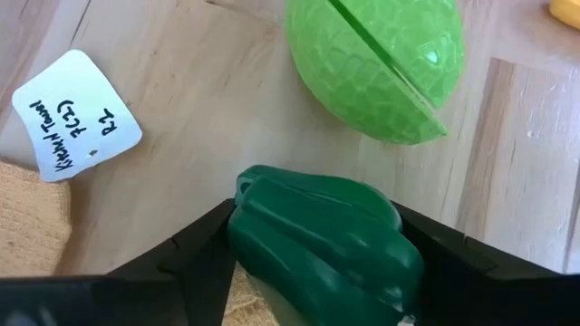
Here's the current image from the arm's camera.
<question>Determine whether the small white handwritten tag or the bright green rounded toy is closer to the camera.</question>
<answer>the bright green rounded toy</answer>
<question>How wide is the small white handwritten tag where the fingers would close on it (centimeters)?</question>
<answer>3.5cm</answer>
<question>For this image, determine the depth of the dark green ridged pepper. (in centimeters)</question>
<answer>7.4cm</answer>
